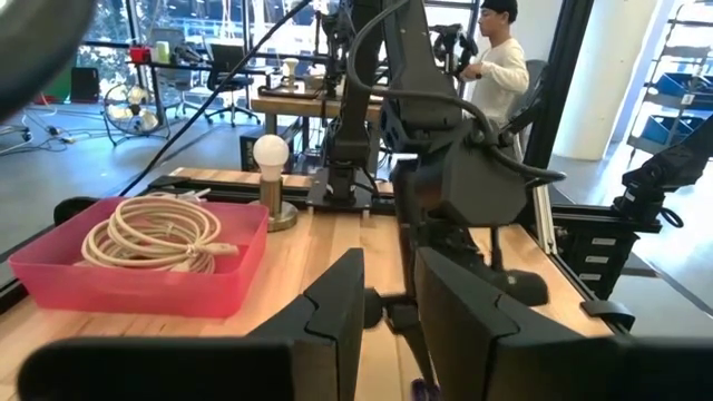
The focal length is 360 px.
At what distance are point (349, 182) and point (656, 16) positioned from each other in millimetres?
4404

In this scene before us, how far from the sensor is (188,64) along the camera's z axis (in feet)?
11.835

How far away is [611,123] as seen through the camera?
368.4 centimetres

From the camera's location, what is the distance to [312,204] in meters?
0.704

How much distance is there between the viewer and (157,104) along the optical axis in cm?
389.4

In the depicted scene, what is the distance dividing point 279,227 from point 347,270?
0.560 meters

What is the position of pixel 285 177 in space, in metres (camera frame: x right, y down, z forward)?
(-0.171, -0.062, 0.844)

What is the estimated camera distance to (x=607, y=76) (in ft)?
11.640

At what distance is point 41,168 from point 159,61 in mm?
1437

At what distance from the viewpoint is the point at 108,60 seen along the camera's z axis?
4096 mm

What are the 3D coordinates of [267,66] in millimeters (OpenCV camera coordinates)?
(-1031, -1563, 4075)

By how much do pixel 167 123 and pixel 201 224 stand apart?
164.15 inches

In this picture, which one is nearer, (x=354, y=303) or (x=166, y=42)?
(x=354, y=303)

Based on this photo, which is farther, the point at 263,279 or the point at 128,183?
the point at 128,183

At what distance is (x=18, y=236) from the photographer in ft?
6.840

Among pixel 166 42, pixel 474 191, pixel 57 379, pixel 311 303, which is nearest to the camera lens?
pixel 57 379

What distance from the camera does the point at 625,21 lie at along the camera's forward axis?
3371mm
